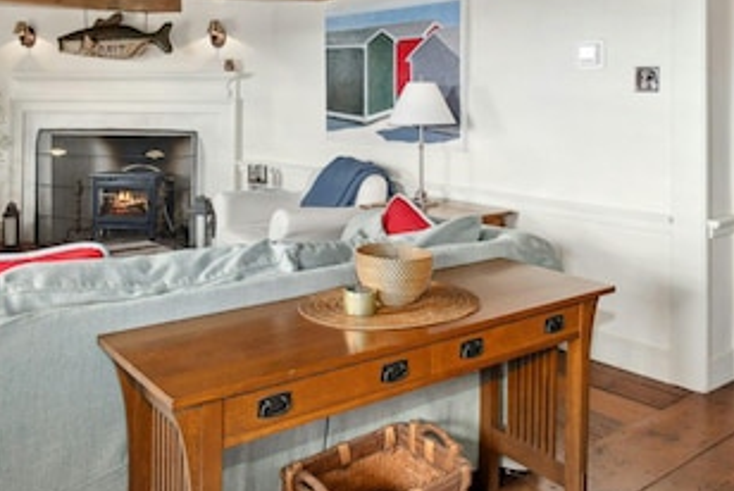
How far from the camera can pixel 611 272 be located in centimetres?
386

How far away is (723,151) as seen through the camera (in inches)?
139

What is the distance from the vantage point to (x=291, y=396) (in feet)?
4.97

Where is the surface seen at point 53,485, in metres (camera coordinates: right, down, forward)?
(-0.68, 0.51, 1.61)

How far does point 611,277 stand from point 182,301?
2.64 m

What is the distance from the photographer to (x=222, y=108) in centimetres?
606

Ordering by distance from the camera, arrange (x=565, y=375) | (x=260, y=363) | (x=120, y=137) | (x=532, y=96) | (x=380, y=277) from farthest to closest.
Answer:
(x=120, y=137)
(x=532, y=96)
(x=565, y=375)
(x=380, y=277)
(x=260, y=363)

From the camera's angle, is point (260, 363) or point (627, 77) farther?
point (627, 77)

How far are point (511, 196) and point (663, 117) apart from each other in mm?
906

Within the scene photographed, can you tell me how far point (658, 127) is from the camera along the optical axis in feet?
11.7

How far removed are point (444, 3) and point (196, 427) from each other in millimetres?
3554

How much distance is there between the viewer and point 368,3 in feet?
16.2

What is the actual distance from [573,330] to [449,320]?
505 mm

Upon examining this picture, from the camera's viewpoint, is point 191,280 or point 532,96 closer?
point 191,280

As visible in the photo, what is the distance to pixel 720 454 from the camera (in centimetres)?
295

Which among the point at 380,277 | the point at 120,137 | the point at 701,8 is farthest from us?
the point at 120,137

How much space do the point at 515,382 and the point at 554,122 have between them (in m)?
1.88

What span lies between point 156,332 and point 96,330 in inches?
5.1

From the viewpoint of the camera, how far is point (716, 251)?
3.56 meters

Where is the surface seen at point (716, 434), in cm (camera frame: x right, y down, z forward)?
(130, 71, 312)

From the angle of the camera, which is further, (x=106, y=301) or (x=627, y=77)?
(x=627, y=77)

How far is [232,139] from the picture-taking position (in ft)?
19.9

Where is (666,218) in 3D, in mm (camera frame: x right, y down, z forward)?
(1312, -129, 3600)
